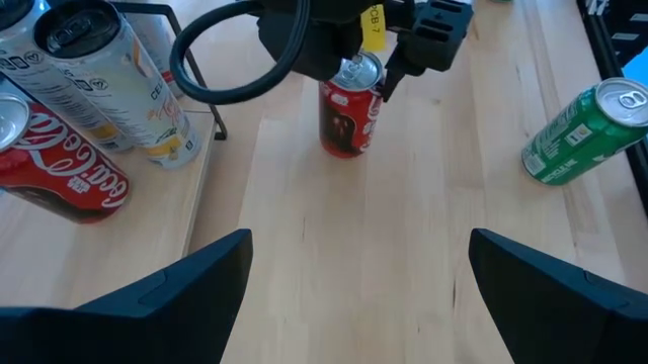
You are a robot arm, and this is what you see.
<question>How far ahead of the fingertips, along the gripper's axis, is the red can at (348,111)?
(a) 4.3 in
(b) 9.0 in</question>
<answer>b</answer>
